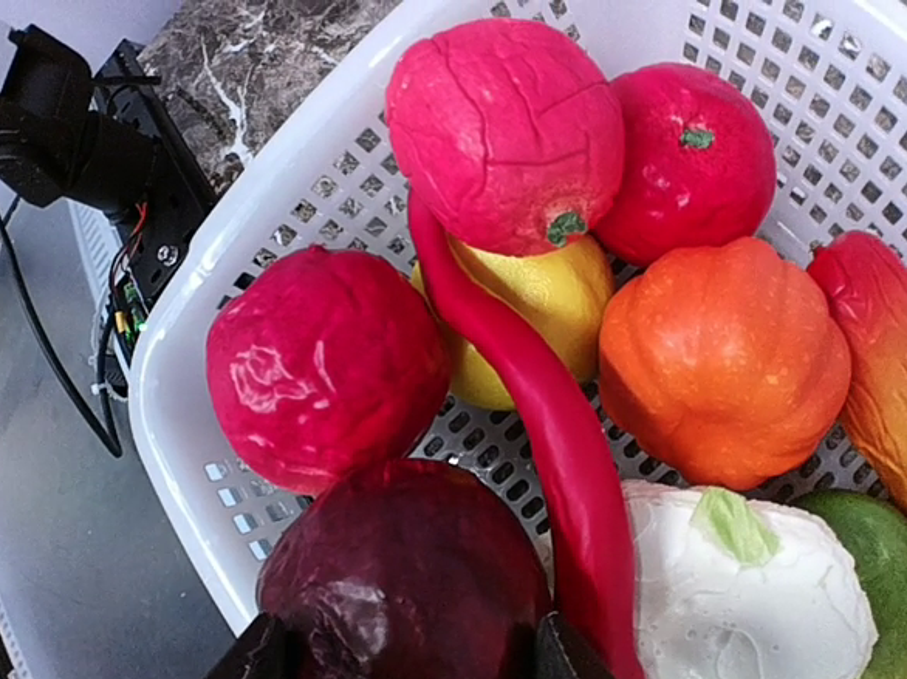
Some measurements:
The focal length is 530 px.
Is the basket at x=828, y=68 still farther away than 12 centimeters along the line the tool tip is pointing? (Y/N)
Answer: N.
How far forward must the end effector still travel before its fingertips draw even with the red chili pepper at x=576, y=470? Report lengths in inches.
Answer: Approximately 1.1 inches.
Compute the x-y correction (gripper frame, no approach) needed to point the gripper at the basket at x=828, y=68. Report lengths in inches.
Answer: 5.0 inches to the right / 4.9 inches up.
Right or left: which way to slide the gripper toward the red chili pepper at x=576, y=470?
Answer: Right.
